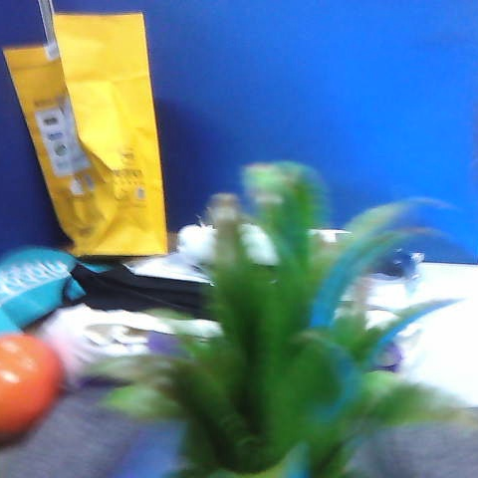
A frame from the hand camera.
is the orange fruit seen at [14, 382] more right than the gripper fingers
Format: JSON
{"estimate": false}
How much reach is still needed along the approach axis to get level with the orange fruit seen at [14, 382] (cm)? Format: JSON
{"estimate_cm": 16.3}
